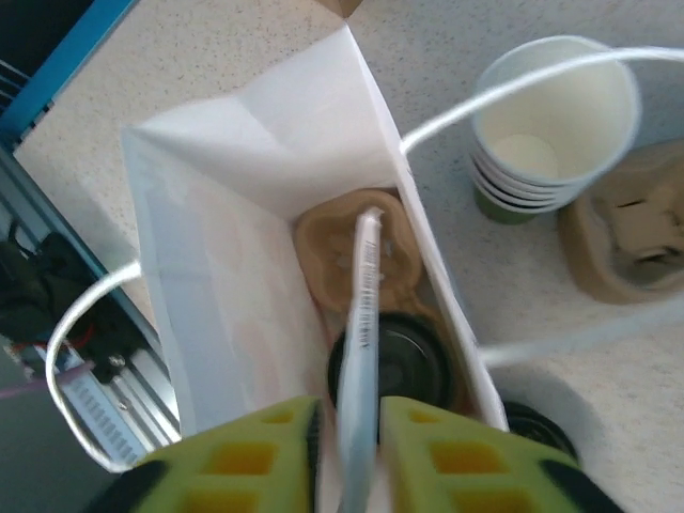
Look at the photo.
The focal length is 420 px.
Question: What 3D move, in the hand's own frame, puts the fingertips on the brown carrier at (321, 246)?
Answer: 2.4 cm left / 8.9 cm down / 28.9 cm forward

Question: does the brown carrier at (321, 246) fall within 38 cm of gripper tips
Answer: yep

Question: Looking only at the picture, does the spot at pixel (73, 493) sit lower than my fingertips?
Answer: yep

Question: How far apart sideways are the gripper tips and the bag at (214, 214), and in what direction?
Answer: 7.9 cm left

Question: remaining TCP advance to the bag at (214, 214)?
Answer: 16.5 cm

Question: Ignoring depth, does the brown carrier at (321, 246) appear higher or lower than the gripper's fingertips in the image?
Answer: higher

